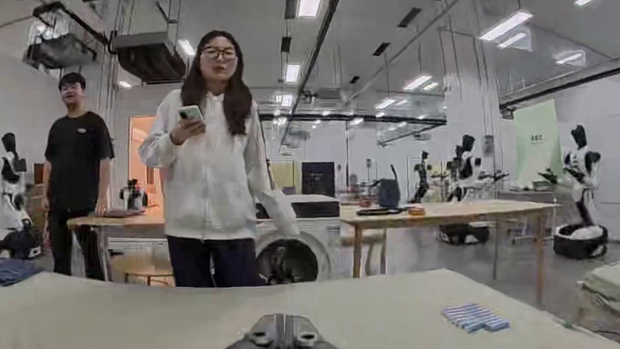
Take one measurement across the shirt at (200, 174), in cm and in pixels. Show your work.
True span ≈ 43.7 cm
Opposite edges: (164, 187), (265, 152)
Span in pixels = sqrt((265 - 164)^2 + (187 - 152)^2) = 107 px
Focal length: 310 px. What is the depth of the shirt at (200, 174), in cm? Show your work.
Depth = focal length * true span / span in pixels = 310 * 43.7 / 107 = 126.6 cm
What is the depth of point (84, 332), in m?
0.661
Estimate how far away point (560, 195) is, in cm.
317.9
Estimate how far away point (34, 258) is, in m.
3.048
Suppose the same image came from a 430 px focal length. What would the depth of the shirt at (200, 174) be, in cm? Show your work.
Depth = focal length * true span / span in pixels = 430 * 43.7 / 107 = 175.6 cm
